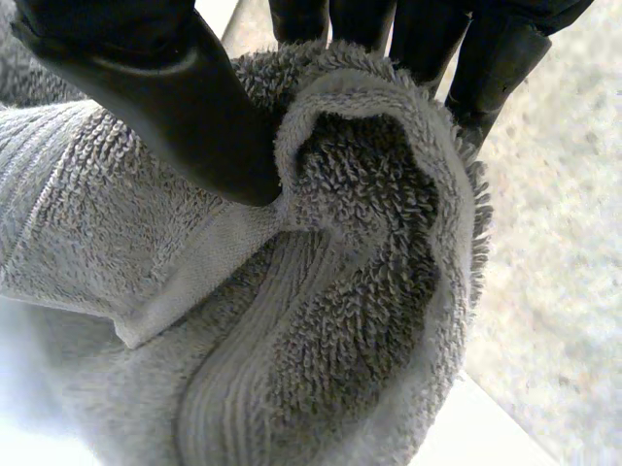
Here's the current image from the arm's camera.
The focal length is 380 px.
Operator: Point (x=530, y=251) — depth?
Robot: Roughly 23.3 inches.
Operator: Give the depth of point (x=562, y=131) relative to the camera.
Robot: Roughly 22.0 inches.
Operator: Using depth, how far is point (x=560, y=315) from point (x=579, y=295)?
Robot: Roughly 1.6 inches.
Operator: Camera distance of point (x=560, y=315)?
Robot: Roughly 22.5 inches.
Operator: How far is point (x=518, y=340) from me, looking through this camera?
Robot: Roughly 23.8 inches.
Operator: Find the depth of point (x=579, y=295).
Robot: Roughly 21.9 inches.
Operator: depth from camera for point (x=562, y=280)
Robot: Roughly 22.4 inches.
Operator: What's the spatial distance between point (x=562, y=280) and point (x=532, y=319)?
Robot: Roughly 3.0 inches.
